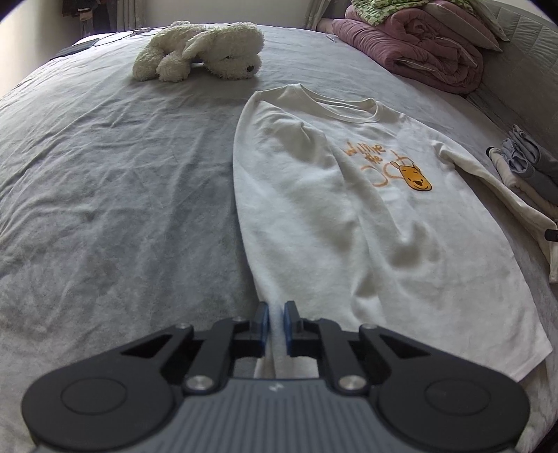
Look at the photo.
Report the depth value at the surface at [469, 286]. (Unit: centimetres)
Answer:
About 20.4 cm.
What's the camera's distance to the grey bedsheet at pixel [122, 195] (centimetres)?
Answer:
About 21.0 cm.
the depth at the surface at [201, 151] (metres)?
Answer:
About 0.261 m.
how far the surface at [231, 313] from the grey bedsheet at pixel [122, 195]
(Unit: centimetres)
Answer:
About 15.2 cm.
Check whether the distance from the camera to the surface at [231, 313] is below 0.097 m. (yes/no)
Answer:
No.
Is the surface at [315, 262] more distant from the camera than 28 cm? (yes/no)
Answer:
No.
